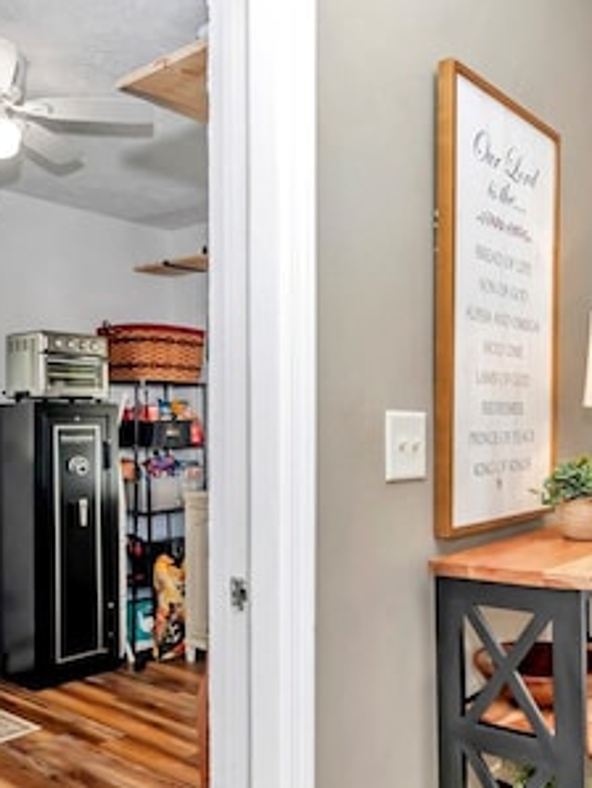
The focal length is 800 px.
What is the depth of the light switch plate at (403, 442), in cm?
146.3
